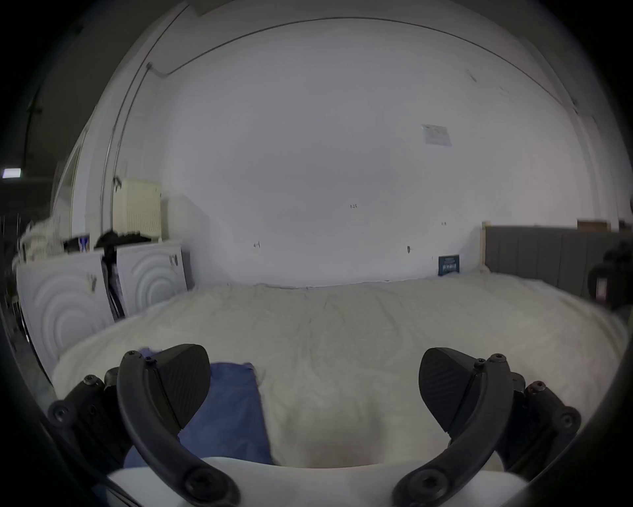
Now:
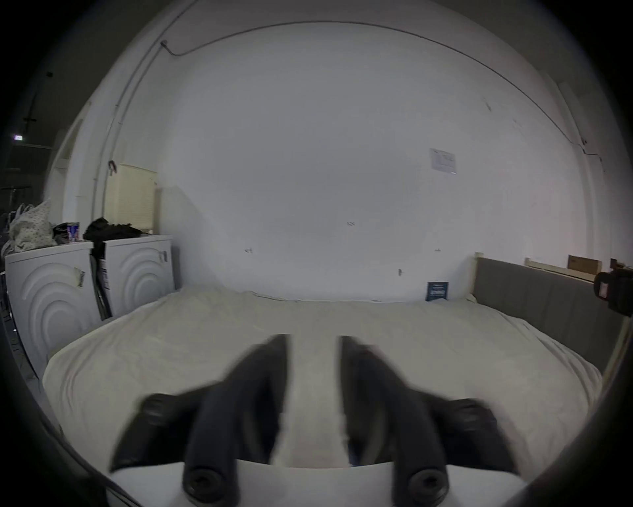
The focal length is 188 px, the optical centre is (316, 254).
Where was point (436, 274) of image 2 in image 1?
[445, 248]
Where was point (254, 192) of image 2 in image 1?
[255, 188]
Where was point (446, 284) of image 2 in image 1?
[457, 257]
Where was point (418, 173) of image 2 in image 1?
[413, 150]
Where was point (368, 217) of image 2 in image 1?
[369, 197]
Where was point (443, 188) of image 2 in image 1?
[440, 162]
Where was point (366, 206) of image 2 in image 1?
[366, 187]
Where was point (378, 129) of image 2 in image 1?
[368, 113]
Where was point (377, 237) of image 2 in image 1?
[381, 216]
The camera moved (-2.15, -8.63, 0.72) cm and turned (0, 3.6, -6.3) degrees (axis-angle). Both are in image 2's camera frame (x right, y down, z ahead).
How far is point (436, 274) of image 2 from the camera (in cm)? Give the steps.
Same point in image 1: (445, 248)
Lens distortion: too large to triangulate
Depth by eye ≈ 110.5 cm
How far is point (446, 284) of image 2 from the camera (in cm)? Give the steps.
Same point in image 1: (457, 257)
Lens distortion: too large to triangulate
Depth by eye ≈ 110.5 cm
